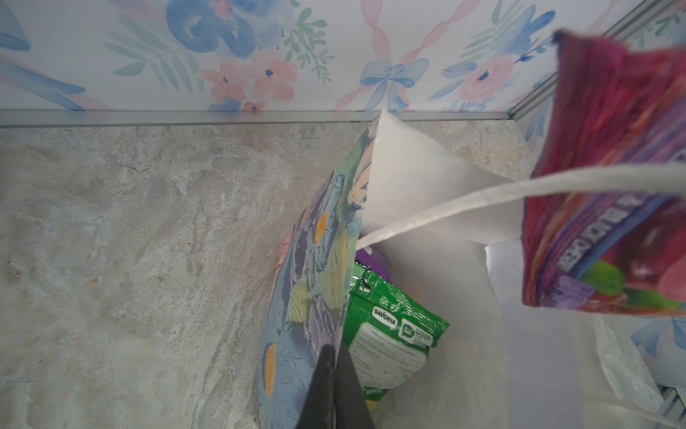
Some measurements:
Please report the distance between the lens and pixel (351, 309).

19.2 cm

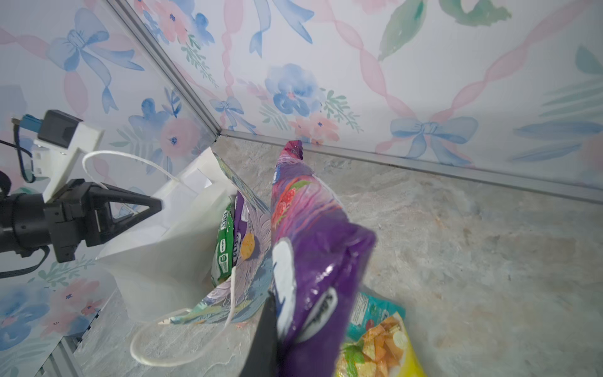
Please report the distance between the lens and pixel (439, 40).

30.6 cm

